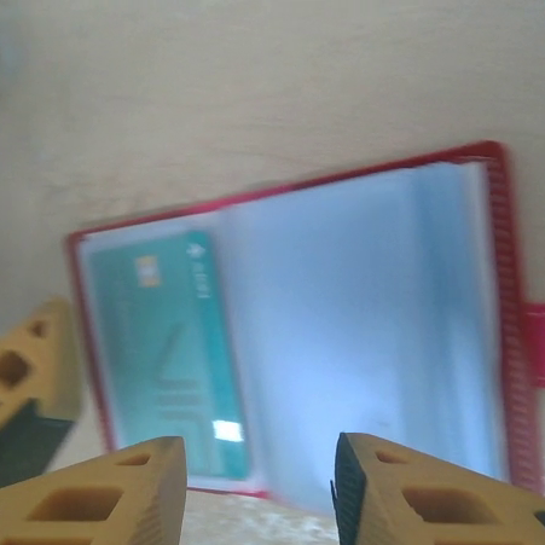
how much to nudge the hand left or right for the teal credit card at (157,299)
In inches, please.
Left: 1.5 inches.
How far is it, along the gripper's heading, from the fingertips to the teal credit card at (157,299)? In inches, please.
Roughly 3.2 inches.
